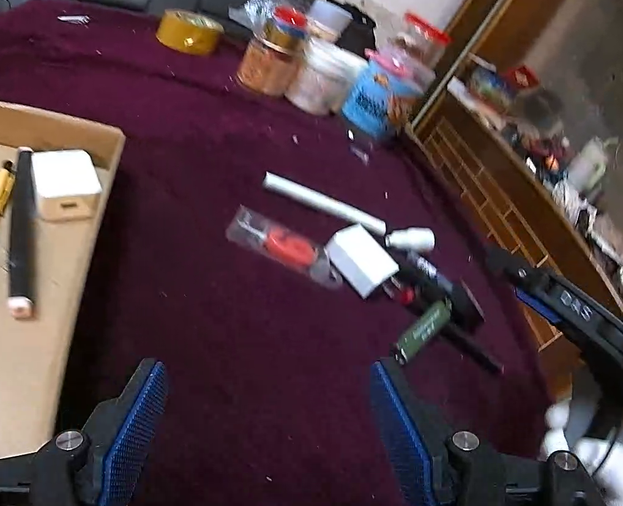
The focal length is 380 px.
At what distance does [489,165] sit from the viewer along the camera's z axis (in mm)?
1138

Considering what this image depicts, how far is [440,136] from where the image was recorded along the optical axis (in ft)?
4.590

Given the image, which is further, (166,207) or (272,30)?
(272,30)

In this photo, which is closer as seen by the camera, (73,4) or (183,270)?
(183,270)

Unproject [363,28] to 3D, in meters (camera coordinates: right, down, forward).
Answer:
(0.261, -1.008, 1.466)

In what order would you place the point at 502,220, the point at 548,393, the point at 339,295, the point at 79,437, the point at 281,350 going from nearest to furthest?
the point at 79,437 < the point at 281,350 < the point at 339,295 < the point at 548,393 < the point at 502,220

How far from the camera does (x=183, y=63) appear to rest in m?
0.476

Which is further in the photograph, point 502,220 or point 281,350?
point 502,220

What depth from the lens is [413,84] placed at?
507 millimetres

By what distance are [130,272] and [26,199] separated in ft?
0.291

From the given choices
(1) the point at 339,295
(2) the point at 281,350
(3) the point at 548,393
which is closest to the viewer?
(2) the point at 281,350

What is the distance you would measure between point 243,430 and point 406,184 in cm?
45.2

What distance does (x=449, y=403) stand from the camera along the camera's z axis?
291 mm

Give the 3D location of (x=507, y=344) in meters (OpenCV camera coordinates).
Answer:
(0.247, 0.109, 0.412)

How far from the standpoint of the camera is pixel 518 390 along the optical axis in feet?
1.186

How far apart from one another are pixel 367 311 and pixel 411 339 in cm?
4.5

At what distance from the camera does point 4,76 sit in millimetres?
269

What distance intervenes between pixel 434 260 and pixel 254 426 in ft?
1.050

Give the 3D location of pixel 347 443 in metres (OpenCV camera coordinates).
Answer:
(0.026, 0.121, 0.218)

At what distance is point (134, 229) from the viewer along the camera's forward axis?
24.3 centimetres

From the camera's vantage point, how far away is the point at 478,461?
0.067 metres

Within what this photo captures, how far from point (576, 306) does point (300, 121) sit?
43.4 cm

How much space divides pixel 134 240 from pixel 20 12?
0.541 metres
